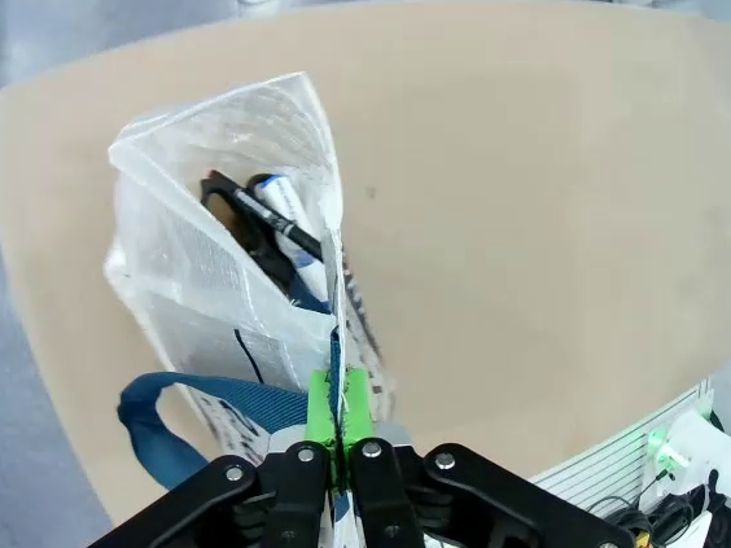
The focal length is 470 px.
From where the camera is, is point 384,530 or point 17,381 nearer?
point 384,530

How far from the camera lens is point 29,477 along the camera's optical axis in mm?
1217

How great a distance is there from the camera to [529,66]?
46.0cm

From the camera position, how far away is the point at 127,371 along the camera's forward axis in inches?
16.29

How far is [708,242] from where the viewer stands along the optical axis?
58.2 cm

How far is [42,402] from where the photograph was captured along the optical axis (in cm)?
120.2

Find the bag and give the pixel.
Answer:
[218,270]

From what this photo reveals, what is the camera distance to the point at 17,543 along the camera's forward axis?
1.23 metres

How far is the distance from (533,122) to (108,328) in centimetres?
48.6

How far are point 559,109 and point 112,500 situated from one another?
0.67 metres

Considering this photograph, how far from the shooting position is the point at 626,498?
0.82 metres

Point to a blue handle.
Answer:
(157, 425)

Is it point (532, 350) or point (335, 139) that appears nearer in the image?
point (335, 139)

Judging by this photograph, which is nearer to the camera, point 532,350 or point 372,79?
point 372,79

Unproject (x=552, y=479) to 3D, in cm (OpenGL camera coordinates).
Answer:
(33.1, -36.3, -73.0)

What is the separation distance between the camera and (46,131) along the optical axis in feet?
1.17

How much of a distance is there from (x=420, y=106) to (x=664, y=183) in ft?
1.19

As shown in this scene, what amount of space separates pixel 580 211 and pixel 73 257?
21.29 inches

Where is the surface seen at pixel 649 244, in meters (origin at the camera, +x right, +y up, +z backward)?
(0.378, 0.040, -0.545)
